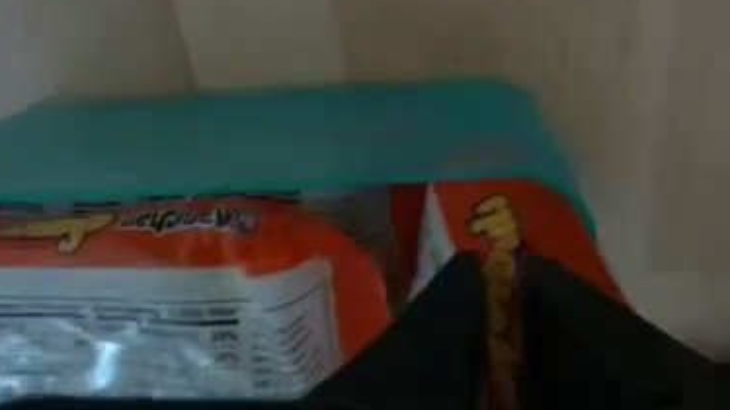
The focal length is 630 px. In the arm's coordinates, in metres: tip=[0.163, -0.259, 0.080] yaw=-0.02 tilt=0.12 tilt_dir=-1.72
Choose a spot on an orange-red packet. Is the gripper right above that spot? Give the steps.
Orange-red packet: pixel (496, 241)
Spot straight below the gripper: (511, 286)
Offset right in the picture ≈ -0.002 m
Offset up in the picture ≈ 0.009 m
Picture right, in the arm's axes = (cos(yaw), sin(yaw)) = (cos(-0.02), sin(-0.02)) = (1.000, -0.020)
Picture up, in the arm's axes = (-sin(yaw), cos(yaw)) = (0.020, 1.000)
Move = offset right × picture right + offset up × picture up = -0.002 × (1.000, -0.020) + 0.009 × (0.020, 1.000) = (-0.002, 0.009) m
Target = tip + move = (0.163, -0.259) + (-0.002, 0.009) = (0.161, -0.250) m
Distance to move = √((-0.002)² + 0.009²) = 0.009 m
Lined up (within 0.02 m)? 0.009 < 0.02, so yes
